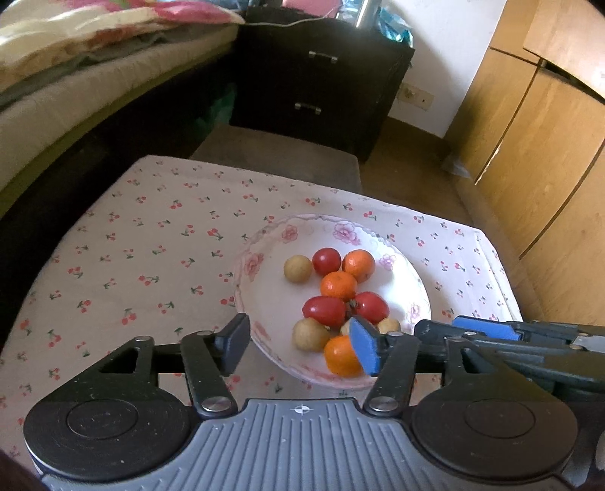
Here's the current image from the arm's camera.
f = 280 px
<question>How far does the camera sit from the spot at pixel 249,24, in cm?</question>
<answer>It's 64.7 centimeters away.</answer>
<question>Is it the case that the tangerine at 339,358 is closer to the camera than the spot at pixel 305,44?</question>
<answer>Yes</answer>
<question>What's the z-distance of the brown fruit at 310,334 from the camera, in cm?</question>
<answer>The camera is 21.2 centimeters from the brown fruit at 310,334.</answer>
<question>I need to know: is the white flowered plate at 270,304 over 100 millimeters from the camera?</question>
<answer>Yes</answer>
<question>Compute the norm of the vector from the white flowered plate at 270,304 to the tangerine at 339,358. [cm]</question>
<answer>~8.0 centimeters</answer>
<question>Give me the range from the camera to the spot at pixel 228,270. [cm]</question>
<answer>Somewhere near 26.8 centimeters.</answer>
